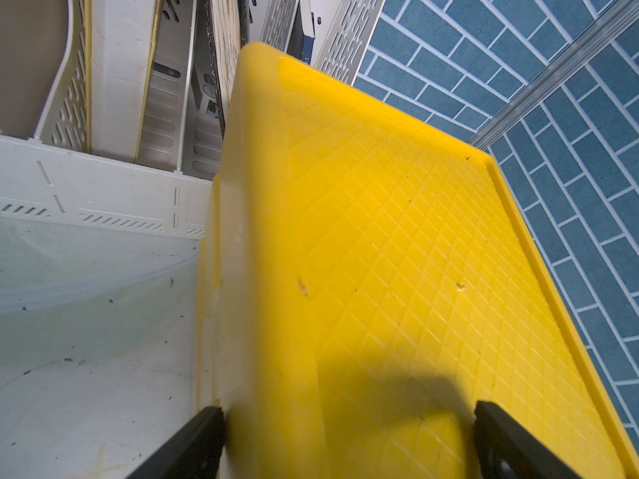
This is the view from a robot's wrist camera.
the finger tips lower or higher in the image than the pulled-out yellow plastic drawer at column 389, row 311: Lower.
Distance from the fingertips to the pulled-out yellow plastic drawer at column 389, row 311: 36 millimeters.
